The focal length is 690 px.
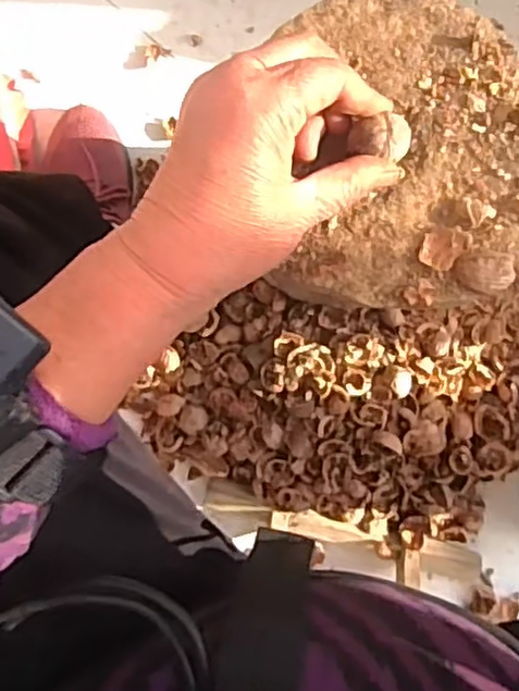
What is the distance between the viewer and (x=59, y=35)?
724mm

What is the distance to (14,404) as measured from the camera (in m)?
0.237

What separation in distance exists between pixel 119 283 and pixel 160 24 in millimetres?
574

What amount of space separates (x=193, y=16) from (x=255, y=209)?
57.3cm

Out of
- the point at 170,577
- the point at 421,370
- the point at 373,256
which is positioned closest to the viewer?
the point at 373,256

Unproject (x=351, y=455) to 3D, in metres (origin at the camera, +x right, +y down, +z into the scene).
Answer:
(0.092, 0.100, 0.702)

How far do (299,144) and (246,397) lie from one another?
0.447 metres

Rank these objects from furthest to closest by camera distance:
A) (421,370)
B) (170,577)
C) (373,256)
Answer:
1. (421,370)
2. (170,577)
3. (373,256)

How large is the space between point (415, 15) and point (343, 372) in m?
0.423

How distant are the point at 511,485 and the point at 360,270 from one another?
526mm

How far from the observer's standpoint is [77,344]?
0.849 ft

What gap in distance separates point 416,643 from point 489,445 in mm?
432

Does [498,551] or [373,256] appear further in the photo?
[498,551]

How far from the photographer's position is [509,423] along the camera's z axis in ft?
2.350

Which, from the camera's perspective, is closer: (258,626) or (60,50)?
(258,626)

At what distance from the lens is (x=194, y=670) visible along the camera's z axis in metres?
0.299

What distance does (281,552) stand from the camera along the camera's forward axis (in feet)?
1.212

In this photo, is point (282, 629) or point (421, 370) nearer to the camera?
point (282, 629)

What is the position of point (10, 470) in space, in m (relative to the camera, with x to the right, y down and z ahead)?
(-0.085, 0.040, 0.259)

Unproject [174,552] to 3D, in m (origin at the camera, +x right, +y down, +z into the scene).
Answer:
(-0.042, 0.100, 0.387)

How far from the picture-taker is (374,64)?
0.305 metres

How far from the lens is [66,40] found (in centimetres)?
72.6

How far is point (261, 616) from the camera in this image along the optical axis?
0.322m
